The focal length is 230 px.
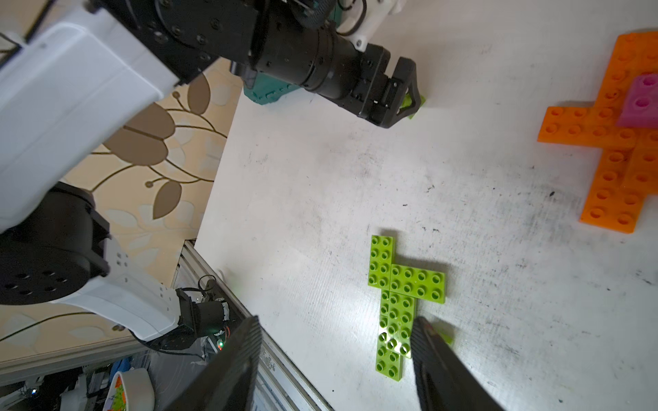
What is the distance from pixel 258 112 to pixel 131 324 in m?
0.460

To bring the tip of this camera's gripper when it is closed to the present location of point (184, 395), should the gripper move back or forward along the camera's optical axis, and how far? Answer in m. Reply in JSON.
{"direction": "back", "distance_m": 0.032}

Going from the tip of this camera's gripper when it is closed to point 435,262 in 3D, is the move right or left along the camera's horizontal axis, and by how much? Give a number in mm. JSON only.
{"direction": "right", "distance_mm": 123}

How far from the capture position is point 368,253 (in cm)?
33.5

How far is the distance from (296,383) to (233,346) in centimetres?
37.5

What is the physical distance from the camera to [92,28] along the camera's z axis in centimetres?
14.7

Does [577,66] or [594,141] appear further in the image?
[577,66]

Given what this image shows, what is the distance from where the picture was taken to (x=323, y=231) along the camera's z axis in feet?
1.285

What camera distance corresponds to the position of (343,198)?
37.9 cm

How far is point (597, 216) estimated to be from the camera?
0.200 meters

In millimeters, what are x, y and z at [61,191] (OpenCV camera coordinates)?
(-311, -10, 262)

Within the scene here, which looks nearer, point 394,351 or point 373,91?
point 373,91

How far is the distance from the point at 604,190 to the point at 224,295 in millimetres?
634

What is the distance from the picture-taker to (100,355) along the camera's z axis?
65.5 cm

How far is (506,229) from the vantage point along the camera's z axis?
0.806 ft

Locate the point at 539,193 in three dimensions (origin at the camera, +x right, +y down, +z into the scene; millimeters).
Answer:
(208, -7, 234)

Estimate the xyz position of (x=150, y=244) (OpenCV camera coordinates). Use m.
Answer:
(-0.551, 0.122, 0.688)

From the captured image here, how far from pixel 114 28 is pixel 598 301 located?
0.422m

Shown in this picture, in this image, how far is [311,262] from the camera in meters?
0.396

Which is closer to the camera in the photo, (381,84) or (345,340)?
(381,84)

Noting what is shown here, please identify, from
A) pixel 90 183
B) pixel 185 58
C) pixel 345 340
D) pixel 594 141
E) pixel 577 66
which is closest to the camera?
pixel 185 58

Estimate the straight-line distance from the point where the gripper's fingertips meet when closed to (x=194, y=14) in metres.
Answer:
0.214

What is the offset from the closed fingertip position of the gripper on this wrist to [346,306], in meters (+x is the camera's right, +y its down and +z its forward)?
(0.017, 0.096, 0.248)

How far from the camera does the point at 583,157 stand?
219 mm

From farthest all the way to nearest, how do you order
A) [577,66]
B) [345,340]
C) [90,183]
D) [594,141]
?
[90,183], [345,340], [577,66], [594,141]

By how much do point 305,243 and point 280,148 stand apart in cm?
20.9

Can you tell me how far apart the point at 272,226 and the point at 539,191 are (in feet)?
1.355
